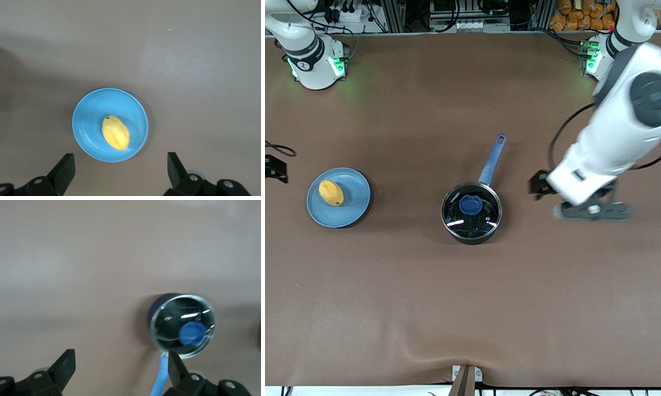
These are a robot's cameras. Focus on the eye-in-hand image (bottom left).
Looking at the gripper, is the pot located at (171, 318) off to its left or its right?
right
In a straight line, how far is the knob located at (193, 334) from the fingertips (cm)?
25.2 centimeters
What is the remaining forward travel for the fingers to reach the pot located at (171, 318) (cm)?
27.5 centimeters
